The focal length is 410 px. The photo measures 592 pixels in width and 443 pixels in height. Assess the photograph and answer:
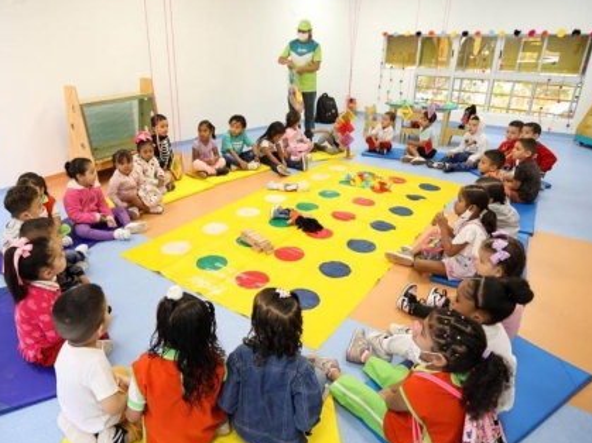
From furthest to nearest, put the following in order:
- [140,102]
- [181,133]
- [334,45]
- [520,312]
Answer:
[334,45] → [181,133] → [140,102] → [520,312]

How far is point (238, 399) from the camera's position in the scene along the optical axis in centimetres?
145

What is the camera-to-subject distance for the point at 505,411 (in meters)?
1.77

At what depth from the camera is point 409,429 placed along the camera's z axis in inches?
60.1

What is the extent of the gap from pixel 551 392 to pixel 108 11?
5.10 metres

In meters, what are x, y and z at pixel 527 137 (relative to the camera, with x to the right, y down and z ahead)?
(2.23, -0.82, 4.23)

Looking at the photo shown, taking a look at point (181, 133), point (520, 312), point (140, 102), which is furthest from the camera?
point (181, 133)

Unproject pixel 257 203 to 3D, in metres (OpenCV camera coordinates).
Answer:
(-0.37, -0.17, 3.81)

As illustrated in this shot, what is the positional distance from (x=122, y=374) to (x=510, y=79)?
304 inches

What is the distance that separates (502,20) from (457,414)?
741 centimetres

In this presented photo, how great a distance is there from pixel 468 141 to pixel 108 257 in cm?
441

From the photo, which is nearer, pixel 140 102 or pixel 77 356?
pixel 77 356

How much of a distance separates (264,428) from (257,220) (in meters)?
2.14

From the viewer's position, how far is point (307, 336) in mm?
2127

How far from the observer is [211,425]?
4.86 ft

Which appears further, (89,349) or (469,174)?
(469,174)

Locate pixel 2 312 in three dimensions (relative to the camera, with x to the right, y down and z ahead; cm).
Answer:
(-166, 51, 215)

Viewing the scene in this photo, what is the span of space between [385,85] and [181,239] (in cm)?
662

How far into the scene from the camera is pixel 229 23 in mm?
5878

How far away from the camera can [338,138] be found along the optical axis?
5.58m

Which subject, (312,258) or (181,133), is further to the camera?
(181,133)

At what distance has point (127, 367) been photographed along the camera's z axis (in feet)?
6.13

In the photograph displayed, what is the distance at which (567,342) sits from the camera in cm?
229
